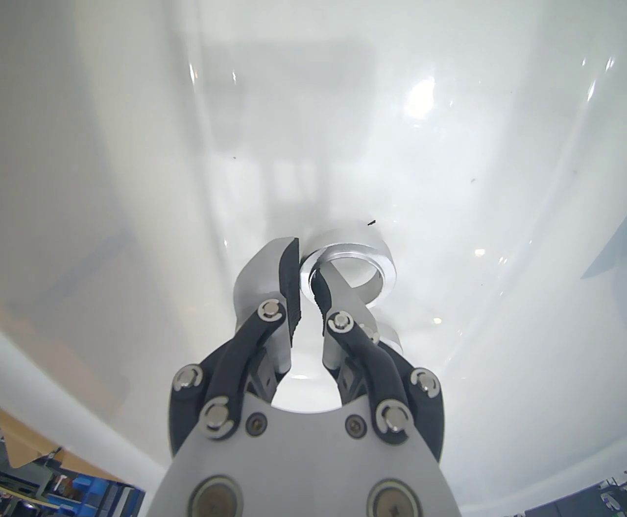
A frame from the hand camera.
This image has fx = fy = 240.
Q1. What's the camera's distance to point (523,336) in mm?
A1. 176mm

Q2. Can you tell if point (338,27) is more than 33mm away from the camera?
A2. yes

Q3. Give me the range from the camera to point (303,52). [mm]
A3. 85mm

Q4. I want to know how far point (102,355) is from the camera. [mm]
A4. 110mm

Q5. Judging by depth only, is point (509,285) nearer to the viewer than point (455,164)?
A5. no

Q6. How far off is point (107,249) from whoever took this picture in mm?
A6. 114mm

